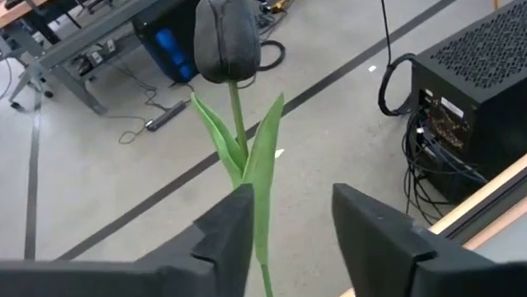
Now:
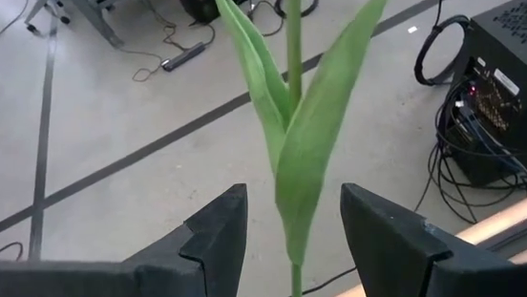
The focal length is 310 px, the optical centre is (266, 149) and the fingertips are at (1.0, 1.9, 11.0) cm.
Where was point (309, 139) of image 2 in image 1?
[257, 181]
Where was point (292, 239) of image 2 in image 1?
[259, 246]
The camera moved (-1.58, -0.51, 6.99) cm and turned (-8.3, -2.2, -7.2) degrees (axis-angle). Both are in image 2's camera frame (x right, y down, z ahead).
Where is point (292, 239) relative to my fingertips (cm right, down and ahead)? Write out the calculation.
Match in image 1: (259, 246)
Lens distortion: small
With the camera's turn undone = (259, 246) rotated by (8.3, 2.2, 7.2) degrees = (262, 198)
Parallax in y = 198 − 239 = -41 px
Pixels from centre = 198 − 149 = 49 px
Depth = (focal length × move down − pixels from centre × move ahead) ÷ parallax = (310 × (-0.51) − 49 × 6.99) ÷ (-41) = (-158.1 − 342.51) ÷ (-41) = -500.61 ÷ (-41) = 12.2 cm
Right of the camera = (x − centre x) × depth ÷ focal length = (292 − 266) × 12.2 ÷ 310 = 1.0 cm
Down from the camera = (y − centre y) × depth ÷ focal length = (239 − 149) × 12.2 ÷ 310 = 3.5 cm
Offset = (right, down, depth) − fingertips = (1.0, 3.5, 12.2) − (1.0, 1.9, 11.0) = (0.0, 1.6, 1.2) cm
Would the fingertips close on that exact spot? no
